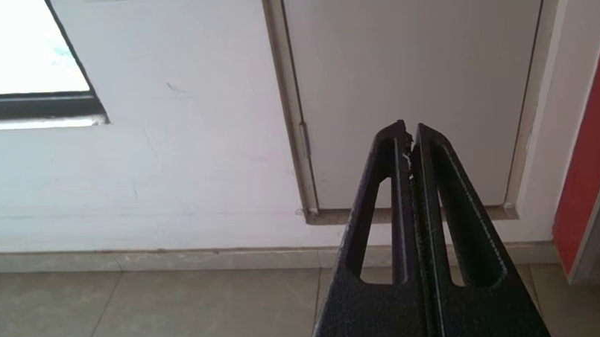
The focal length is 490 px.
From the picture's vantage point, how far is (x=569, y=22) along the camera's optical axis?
0.858 metres

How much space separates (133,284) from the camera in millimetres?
1458

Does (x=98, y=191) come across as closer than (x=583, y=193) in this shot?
No

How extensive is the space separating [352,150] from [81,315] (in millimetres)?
873

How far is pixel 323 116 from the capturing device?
3.666 ft

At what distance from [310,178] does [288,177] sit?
6.6 cm

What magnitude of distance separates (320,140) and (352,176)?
0.135 m

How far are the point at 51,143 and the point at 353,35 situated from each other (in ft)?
2.527

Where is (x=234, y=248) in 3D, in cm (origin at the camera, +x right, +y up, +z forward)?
(-18.1, -22.7, 141.9)

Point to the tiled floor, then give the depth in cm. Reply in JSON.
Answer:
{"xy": [112, 318], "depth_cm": 138.7}

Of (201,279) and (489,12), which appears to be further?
(201,279)

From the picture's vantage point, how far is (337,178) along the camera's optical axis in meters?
1.239

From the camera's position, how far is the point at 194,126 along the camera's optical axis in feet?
3.754

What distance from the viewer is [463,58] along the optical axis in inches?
38.38

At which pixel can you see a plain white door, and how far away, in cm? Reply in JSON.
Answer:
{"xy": [410, 36], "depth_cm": 96.0}

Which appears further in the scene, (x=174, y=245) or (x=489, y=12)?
(x=174, y=245)

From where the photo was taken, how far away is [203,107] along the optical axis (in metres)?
1.106

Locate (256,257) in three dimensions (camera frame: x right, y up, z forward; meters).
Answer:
(-0.118, -0.252, 1.408)

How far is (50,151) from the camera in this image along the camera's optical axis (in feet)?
4.111
